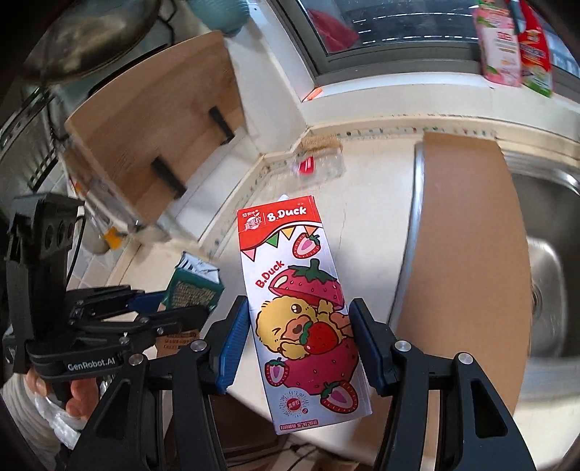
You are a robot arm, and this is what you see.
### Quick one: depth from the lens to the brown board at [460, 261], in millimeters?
220 mm.

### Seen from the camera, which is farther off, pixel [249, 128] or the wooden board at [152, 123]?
Pixel [249, 128].

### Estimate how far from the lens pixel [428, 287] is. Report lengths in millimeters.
227 mm.

